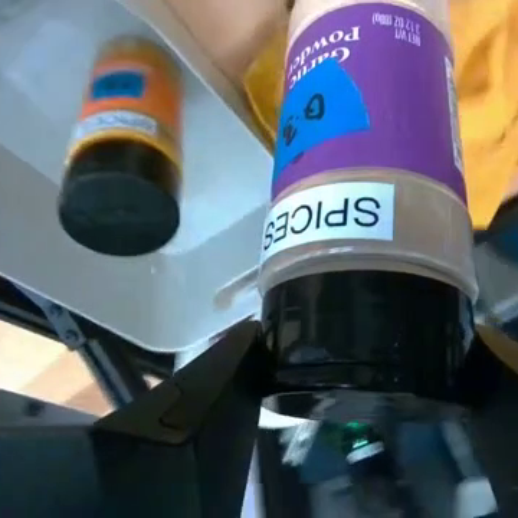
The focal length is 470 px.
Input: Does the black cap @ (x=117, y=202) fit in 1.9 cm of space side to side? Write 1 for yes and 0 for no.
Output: 0
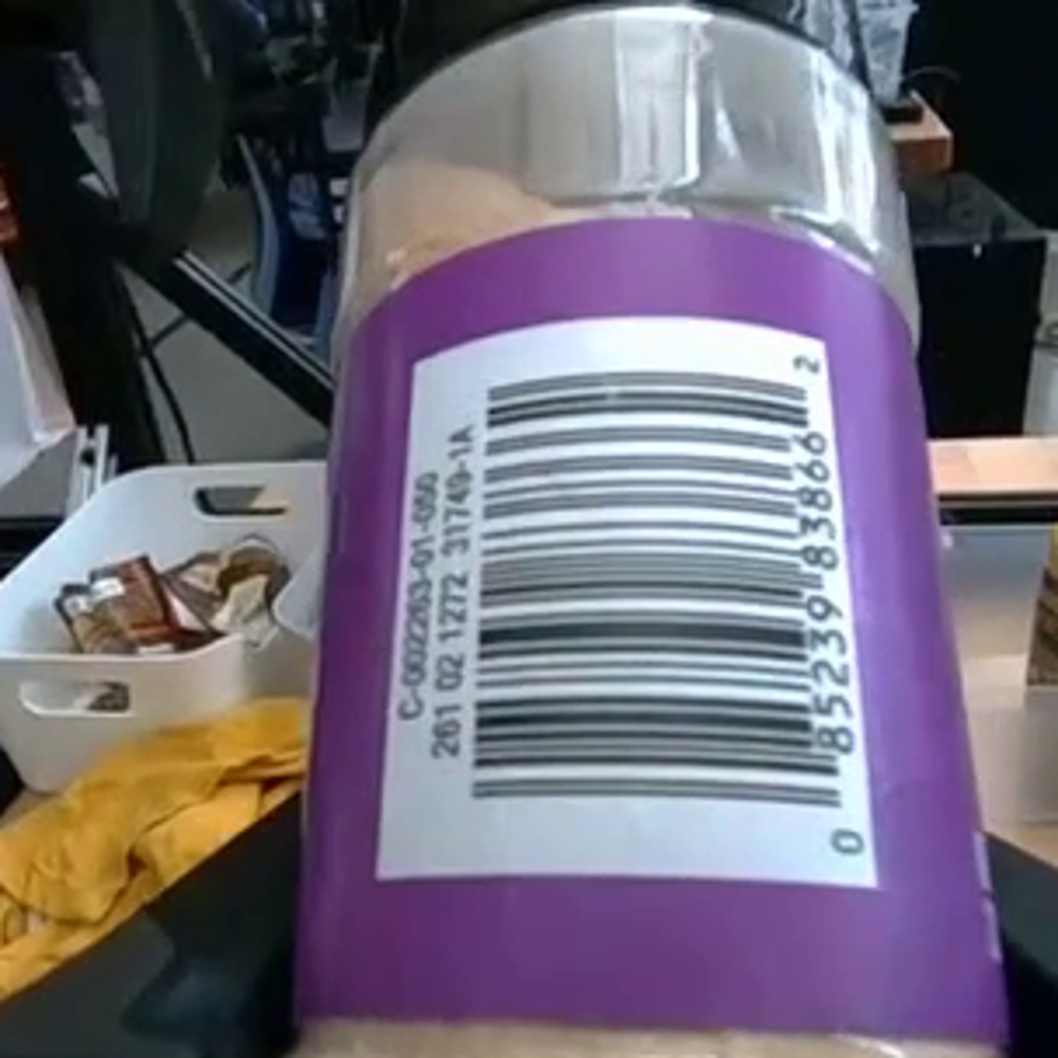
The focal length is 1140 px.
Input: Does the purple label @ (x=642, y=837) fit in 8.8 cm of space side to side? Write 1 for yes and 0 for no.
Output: 1
